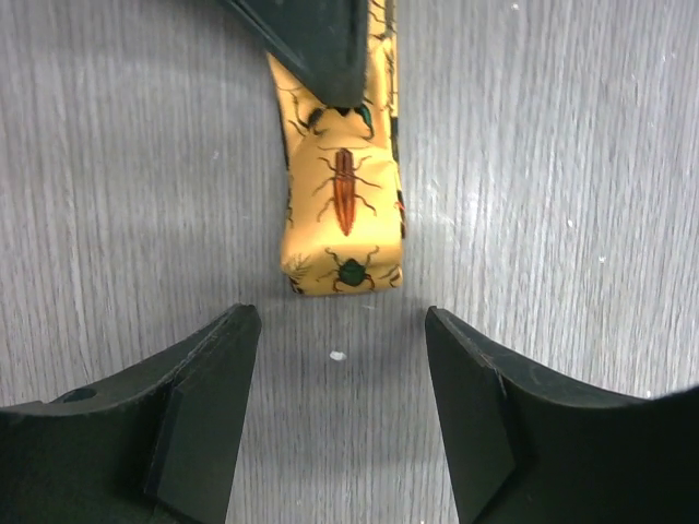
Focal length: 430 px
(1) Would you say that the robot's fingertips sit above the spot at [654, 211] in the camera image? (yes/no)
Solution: no
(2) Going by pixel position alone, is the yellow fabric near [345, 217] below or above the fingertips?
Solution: above
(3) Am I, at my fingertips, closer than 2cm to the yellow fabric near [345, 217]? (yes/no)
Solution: no
